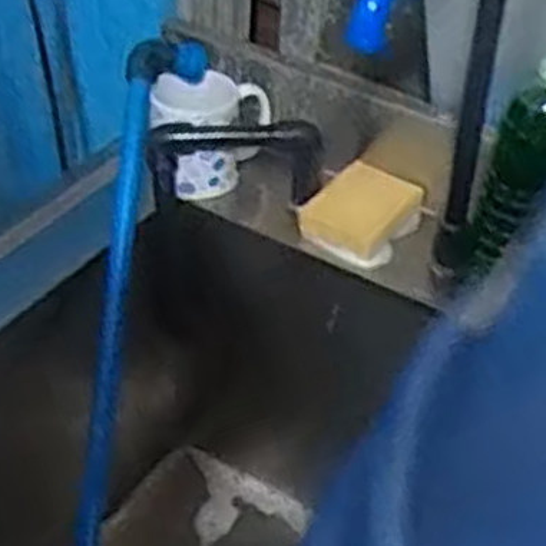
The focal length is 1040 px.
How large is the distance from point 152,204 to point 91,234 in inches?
2.95

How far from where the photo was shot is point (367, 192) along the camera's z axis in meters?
0.930

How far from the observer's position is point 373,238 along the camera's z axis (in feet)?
2.950

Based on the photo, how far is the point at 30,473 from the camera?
42.49 inches

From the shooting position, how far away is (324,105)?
0.959 m

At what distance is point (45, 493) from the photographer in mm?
1090

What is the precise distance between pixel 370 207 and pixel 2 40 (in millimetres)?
460

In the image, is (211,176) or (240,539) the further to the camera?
(240,539)

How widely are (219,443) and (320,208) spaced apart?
37.1cm

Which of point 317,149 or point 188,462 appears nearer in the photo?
point 317,149

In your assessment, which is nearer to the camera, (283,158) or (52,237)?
(52,237)

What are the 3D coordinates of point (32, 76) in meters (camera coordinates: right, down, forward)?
(-0.259, -0.212, 1.141)

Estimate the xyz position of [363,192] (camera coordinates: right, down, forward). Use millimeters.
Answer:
(81, -72, 928)

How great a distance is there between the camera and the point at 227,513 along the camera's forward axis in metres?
1.103

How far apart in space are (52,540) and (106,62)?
49.9cm

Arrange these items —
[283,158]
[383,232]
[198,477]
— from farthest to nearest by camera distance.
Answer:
[198,477] > [283,158] > [383,232]

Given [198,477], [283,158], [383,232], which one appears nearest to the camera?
[383,232]

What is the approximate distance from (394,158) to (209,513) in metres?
0.422

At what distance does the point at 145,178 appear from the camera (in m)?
0.953

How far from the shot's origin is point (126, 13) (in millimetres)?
1091

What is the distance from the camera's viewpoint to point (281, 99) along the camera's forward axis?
0.968 m

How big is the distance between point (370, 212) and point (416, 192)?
0.053 meters

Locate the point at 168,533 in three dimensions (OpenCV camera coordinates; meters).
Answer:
(-0.104, 0.262, 1.083)
